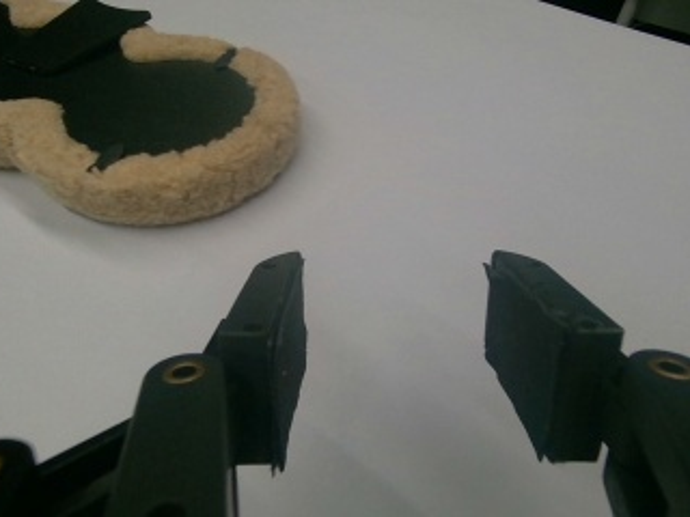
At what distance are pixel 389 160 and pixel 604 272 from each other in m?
0.119

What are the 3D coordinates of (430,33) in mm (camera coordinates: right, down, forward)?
(65, -172, 354)

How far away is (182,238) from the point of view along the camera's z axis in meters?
0.213

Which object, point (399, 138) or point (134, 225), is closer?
point (134, 225)

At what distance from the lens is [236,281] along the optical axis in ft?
0.649

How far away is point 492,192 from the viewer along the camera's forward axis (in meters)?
0.239

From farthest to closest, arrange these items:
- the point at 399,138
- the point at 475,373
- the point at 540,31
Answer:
1. the point at 540,31
2. the point at 399,138
3. the point at 475,373

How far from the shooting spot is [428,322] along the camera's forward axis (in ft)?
0.615

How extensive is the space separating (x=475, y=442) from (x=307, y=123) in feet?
0.634

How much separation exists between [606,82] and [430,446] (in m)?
0.284

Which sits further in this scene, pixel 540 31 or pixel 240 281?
pixel 540 31

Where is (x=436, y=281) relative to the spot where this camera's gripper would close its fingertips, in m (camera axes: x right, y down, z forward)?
(0.028, 0.003, 0.089)

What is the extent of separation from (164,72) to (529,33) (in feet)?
0.892

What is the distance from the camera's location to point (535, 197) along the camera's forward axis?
0.238 m

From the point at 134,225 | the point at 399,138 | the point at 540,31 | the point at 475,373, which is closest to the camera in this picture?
the point at 475,373

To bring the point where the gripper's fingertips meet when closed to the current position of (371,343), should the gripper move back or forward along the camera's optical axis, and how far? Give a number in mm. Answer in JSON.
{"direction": "forward", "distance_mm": 68}

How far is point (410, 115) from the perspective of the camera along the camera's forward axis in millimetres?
283

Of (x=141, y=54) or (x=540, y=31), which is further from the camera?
(x=540, y=31)

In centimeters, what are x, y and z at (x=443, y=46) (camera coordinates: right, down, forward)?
(7.2, -15.6, 34.1)

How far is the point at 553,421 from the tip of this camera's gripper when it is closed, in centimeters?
4.8

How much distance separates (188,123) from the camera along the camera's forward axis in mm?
232

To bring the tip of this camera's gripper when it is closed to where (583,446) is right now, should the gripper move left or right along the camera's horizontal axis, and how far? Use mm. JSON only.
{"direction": "right", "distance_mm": 27}

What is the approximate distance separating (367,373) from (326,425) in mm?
24

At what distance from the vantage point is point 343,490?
14.6 cm

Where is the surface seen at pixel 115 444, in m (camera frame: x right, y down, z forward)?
(-0.032, 0.026, 0.067)

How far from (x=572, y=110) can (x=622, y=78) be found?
0.064m

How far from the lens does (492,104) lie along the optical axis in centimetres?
29.2
